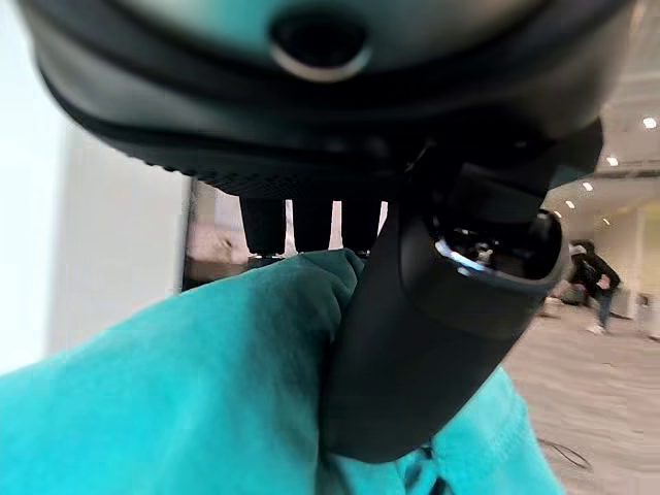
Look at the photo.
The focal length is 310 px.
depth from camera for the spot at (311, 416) roughly 81 mm
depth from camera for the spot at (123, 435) roughly 66 mm
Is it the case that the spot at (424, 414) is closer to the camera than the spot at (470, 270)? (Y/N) N
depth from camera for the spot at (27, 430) roughly 65 mm
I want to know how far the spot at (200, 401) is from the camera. roughly 71 mm
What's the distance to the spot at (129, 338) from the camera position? roughly 82 mm
